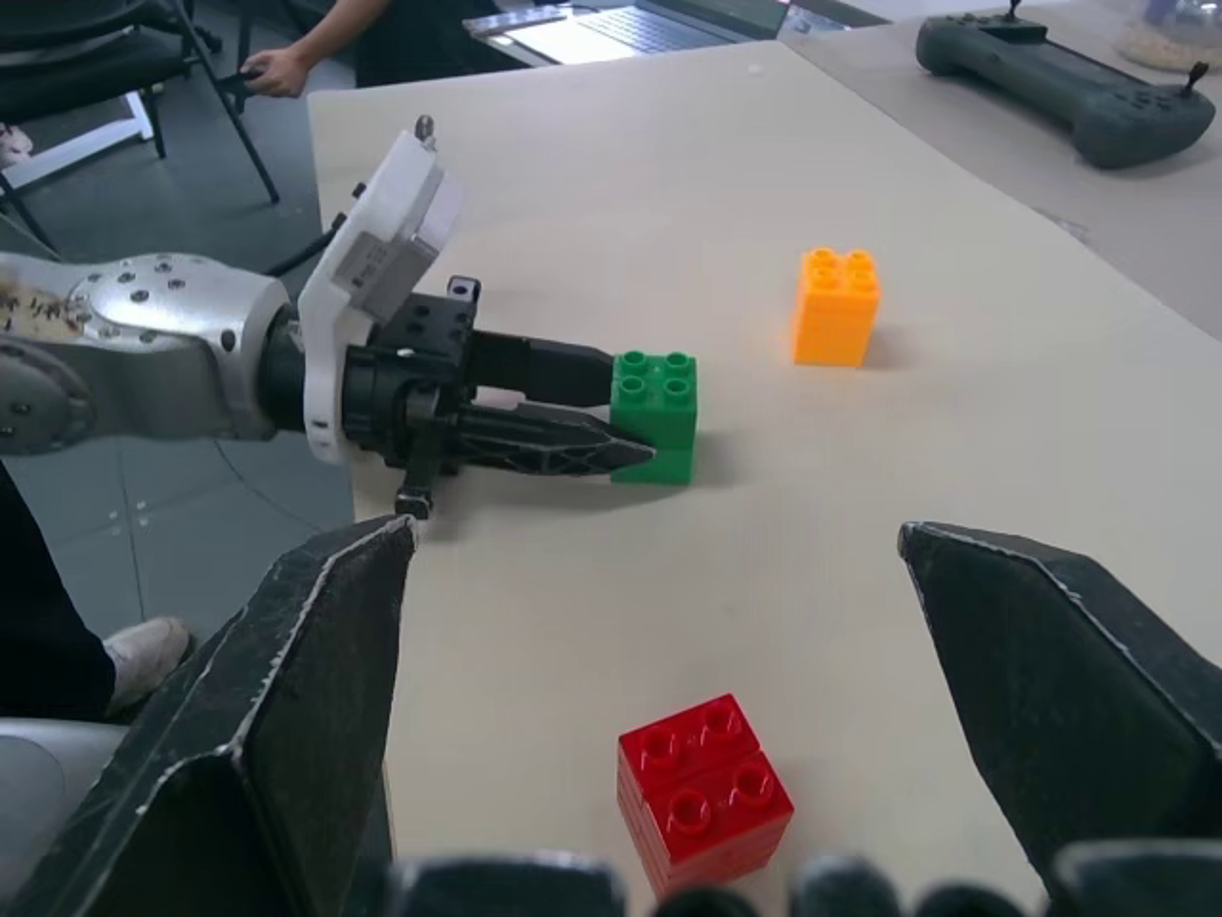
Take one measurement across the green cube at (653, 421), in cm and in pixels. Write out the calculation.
Real size ≈ 4.7 cm
Endpoints: (653, 356), (653, 482)
Size in the image = 482 − 356 = 126 px
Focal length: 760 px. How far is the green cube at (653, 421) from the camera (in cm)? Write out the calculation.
Distance = focal length × real size / size in the image = 760 × 4.7 / 126 = 28.3 cm
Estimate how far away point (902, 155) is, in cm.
48.9
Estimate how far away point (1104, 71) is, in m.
0.525
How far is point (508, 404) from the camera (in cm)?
31.4
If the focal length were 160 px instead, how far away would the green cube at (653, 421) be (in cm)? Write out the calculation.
Distance = focal length × real size / size in the image = 160 × 4.7 / 126 = 6.0 cm
